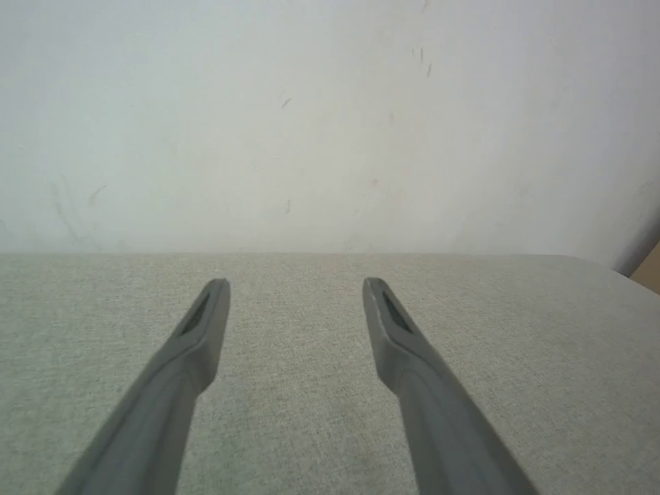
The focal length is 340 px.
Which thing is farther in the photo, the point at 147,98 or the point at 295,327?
the point at 147,98

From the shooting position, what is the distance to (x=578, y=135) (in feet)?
1.999

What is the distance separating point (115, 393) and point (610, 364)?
35.7cm

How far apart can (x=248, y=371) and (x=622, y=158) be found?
864 mm

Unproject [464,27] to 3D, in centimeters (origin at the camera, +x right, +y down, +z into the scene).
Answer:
(16.4, -26.9, 41.1)

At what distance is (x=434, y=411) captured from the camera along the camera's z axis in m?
0.065

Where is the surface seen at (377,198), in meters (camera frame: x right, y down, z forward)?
(0.068, -0.072, 0.505)

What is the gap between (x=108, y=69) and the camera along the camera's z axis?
0.959ft

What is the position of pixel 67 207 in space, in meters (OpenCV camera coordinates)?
(-0.283, -0.042, 0.342)

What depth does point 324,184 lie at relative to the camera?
456 millimetres

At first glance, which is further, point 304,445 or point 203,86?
point 203,86

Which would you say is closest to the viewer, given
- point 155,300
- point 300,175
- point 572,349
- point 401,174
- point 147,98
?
point 155,300

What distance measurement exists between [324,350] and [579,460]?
15.3cm

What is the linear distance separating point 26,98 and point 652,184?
3.864 ft

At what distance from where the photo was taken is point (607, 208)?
0.798 meters

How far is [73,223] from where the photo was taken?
0.353 meters

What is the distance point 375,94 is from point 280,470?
0.397m

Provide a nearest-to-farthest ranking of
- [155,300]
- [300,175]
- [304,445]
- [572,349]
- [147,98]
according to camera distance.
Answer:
1. [304,445]
2. [155,300]
3. [572,349]
4. [147,98]
5. [300,175]

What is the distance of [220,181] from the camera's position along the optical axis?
1.298ft

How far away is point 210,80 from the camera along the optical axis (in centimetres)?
33.2

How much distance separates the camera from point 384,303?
92 millimetres

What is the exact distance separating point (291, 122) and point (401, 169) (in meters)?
0.183

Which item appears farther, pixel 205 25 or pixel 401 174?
pixel 401 174
